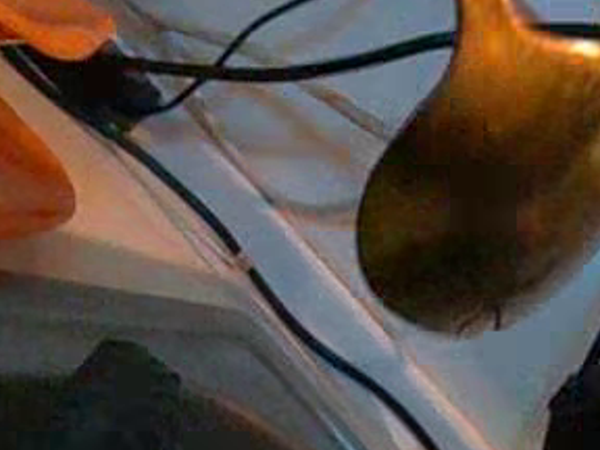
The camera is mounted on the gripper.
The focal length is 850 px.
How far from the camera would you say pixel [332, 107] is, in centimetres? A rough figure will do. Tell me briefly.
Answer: Depth: 46 cm.
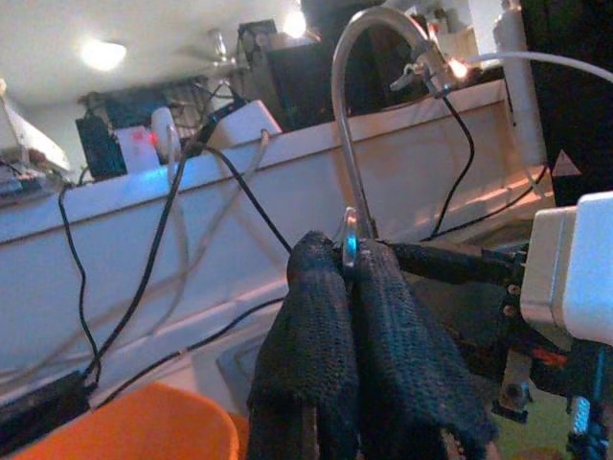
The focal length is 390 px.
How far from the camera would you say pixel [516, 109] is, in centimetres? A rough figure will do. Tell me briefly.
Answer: Depth: 58 cm.
